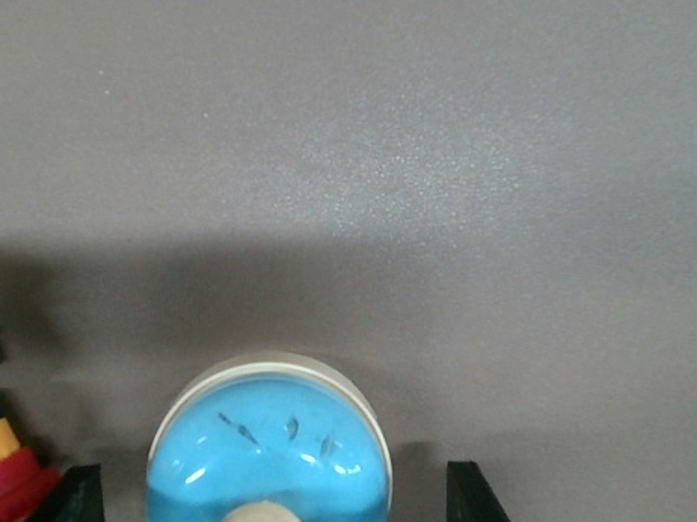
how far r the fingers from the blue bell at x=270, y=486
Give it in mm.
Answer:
44
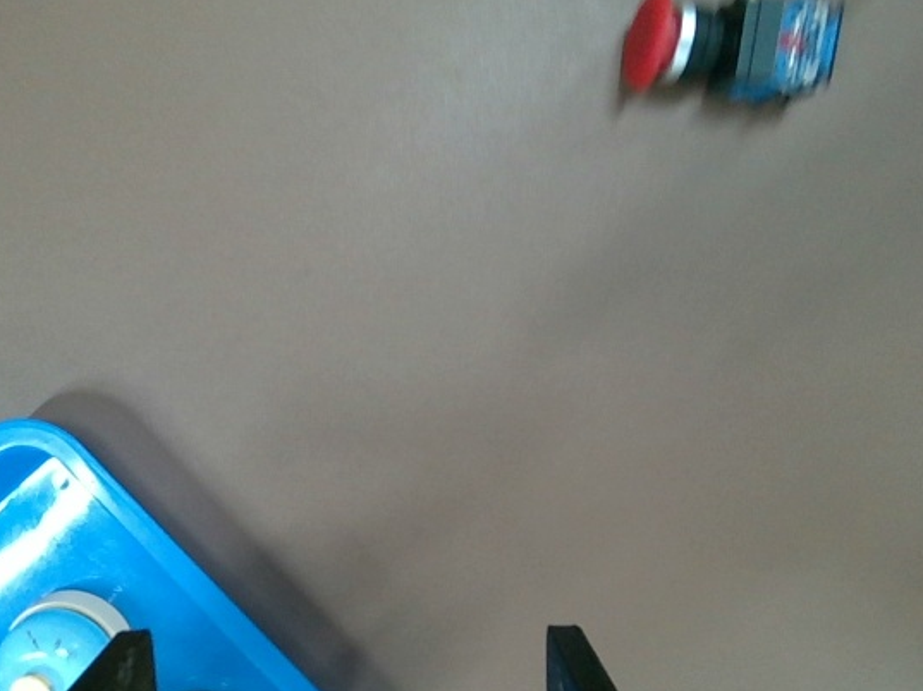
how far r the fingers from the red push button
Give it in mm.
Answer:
278
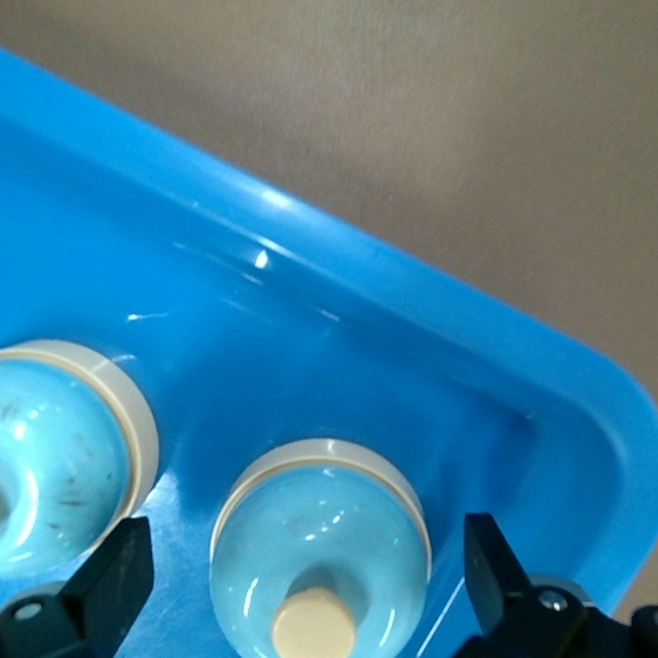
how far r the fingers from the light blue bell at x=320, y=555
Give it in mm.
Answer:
36
